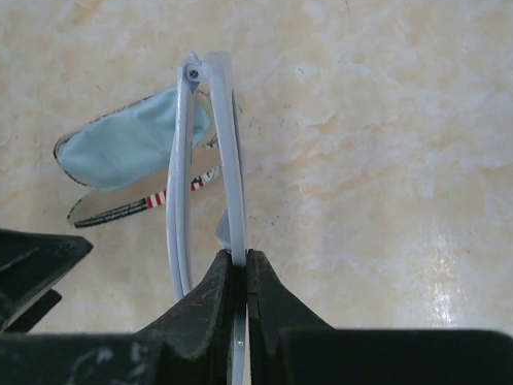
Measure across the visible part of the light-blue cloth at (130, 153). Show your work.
Real size: about 6.7 cm
Endpoints: (112, 114), (141, 178)
Size in pixels = sqrt((141 - 112)^2 + (178 - 114)^2) = 70 px
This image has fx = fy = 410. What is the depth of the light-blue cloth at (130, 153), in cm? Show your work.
Depth = focal length * real size / size in pixels = 410 * 6.7 / 70 = 39.2 cm
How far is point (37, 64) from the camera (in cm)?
44.0
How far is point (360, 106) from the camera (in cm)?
35.4
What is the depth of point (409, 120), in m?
0.343
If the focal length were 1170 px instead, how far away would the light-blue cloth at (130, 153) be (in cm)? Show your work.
Depth = focal length * real size / size in pixels = 1170 * 6.7 / 70 = 112.0 cm
